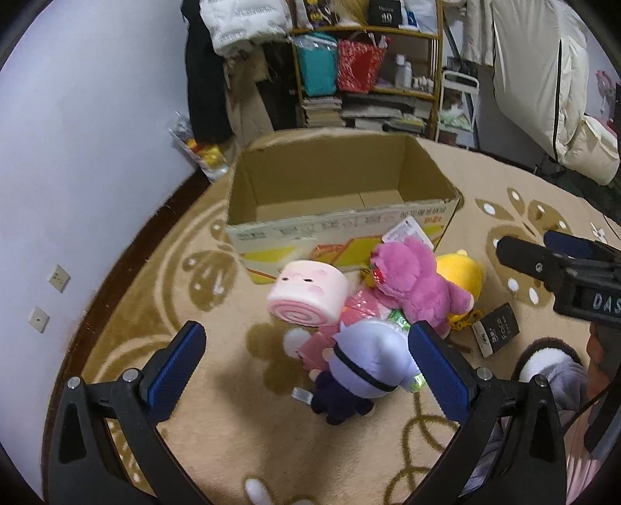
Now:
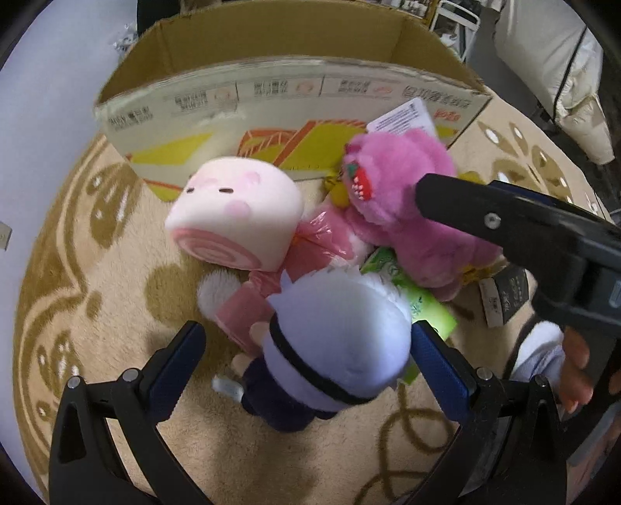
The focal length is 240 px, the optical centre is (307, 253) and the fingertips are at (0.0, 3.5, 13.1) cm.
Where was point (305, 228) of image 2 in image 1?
[350, 300]
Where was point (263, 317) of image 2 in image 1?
[329, 346]
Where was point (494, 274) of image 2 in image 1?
[481, 318]
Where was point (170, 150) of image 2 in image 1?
[270, 254]
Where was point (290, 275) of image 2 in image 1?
[345, 324]
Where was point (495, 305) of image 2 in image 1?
[484, 339]
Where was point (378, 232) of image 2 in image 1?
[392, 300]
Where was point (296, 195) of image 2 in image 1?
[345, 282]
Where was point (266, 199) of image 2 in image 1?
[329, 285]
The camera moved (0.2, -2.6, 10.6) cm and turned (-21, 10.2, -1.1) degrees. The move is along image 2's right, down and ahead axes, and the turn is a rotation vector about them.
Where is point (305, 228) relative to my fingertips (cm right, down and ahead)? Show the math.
In image 1: (350, 300)
Lens distortion: too large to triangulate
Depth ≈ 14.9 cm
Right of the camera = (x − centre x) × depth ÷ focal length = (305 − 307) × 14.9 ÷ 240 = -0.1 cm
Down from the camera = (y − centre y) × depth ÷ focal length = (228 − 253) × 14.9 ÷ 240 = -1.6 cm
Offset = (right, down, depth) − fingertips = (-0.1, -1.6, 14.9) − (0.0, 3.5, 13.1) = (-0.1, -5.1, 1.8) cm
Would the fingertips close on that exact spot? no
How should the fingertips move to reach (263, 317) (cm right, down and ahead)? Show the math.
In image 1: (329, 346)
Lens distortion: too large to triangulate
Depth ≈ 12.5 cm
Right of the camera = (x − centre x) × depth ÷ focal length = (263 − 307) × 12.5 ÷ 240 = -2.3 cm
Down from the camera = (y − centre y) × depth ÷ focal length = (317 − 253) × 12.5 ÷ 240 = 3.3 cm
Offset = (right, down, depth) − fingertips = (-2.3, 3.3, 12.5) − (0.0, 3.5, 13.1) = (-2.3, -0.2, -0.6) cm
Would the fingertips close on that exact spot? maybe
